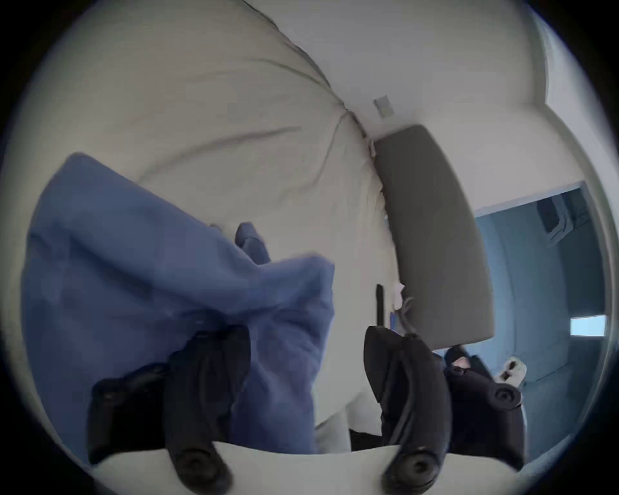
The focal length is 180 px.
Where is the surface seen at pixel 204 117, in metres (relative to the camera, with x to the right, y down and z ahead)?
(-0.117, -0.146, 0.148)

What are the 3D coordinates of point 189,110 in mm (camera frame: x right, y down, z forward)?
(-129, -148, 130)

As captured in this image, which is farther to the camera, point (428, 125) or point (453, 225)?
point (428, 125)

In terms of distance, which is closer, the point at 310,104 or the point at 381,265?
the point at 310,104

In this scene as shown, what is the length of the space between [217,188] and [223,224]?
0.121 feet

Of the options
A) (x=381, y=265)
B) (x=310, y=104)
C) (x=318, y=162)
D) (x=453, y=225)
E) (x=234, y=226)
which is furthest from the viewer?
(x=453, y=225)

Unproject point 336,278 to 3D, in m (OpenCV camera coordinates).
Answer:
(0.048, 0.055, 0.329)

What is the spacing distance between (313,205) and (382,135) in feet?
4.559

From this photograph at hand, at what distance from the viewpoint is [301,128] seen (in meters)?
0.339

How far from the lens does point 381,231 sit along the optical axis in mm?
769

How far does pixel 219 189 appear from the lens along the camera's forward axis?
0.526 ft

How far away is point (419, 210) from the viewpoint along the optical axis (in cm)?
90.2

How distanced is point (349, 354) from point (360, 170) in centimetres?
67.4

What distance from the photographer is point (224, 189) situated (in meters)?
0.165

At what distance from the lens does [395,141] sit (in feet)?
3.773

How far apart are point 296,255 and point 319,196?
14.3 cm

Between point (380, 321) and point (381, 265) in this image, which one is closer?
point (380, 321)

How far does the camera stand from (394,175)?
3.531 feet

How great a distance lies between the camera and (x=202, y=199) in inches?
5.69

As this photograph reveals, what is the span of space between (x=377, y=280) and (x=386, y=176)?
86.0 centimetres

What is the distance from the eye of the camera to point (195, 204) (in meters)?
0.138

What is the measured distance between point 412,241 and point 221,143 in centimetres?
96.7

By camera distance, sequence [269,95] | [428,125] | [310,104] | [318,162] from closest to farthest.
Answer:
[269,95]
[318,162]
[310,104]
[428,125]
